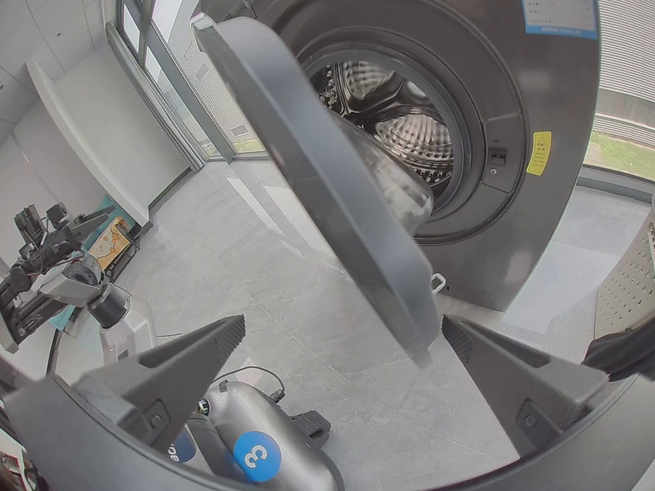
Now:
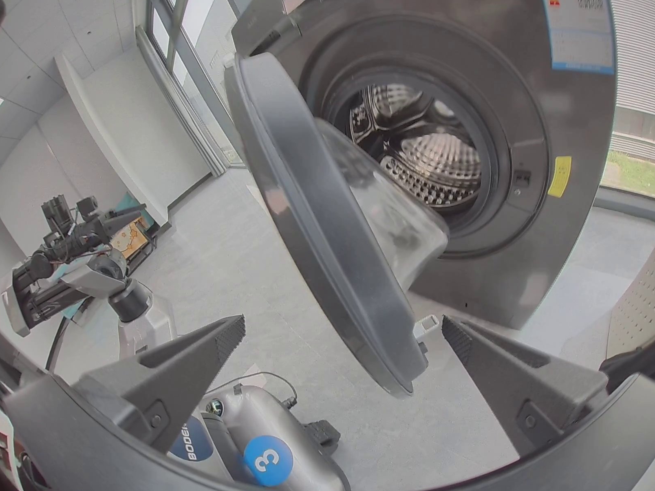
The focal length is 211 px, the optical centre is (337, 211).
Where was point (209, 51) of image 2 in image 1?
[183, 44]
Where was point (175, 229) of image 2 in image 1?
[157, 228]
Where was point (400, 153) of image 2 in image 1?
[375, 136]
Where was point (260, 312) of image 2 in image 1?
[244, 306]
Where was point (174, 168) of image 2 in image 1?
[152, 165]
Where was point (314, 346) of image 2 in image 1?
[299, 337]
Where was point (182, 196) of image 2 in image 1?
[162, 193]
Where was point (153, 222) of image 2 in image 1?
[135, 223]
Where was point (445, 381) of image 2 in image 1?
[431, 366]
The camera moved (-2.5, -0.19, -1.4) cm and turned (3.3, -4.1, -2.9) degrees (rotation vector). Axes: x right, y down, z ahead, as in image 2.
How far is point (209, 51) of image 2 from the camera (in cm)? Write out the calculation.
In image 1: (183, 44)
Lens distortion: too large to triangulate
Estimated depth ≈ 158.8 cm
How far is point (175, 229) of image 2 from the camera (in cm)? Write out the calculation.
In image 1: (157, 228)
Lens distortion: too large to triangulate
Estimated depth ≈ 225.2 cm
